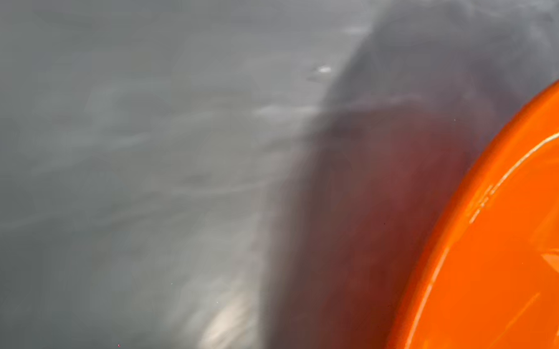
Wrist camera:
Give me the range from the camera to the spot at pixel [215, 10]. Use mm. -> About 86 millimetres
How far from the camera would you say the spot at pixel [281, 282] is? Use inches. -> About 3.7 inches
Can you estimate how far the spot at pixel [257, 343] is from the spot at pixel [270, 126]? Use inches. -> About 1.7 inches
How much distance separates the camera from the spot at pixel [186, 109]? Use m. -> About 0.083 metres
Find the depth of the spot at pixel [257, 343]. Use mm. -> About 90 millimetres
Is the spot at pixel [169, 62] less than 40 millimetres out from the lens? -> No
